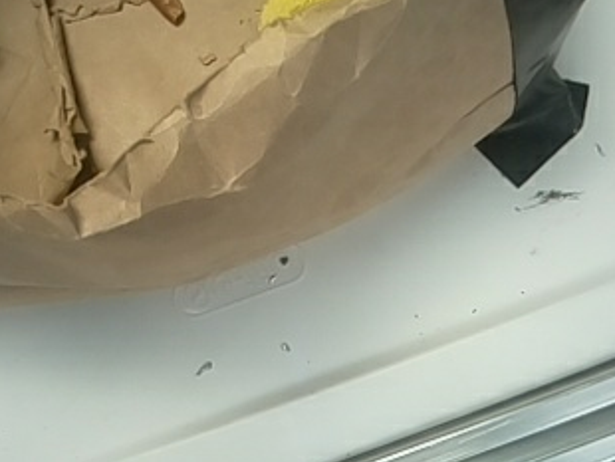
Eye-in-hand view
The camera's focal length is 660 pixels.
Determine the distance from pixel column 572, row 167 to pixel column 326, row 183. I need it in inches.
5.3 in.
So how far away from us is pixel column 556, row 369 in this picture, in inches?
9.1 in.
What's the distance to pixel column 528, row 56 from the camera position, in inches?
6.6 in.
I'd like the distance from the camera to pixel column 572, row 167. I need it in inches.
9.6 in.
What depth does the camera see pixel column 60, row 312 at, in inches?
9.5 in.
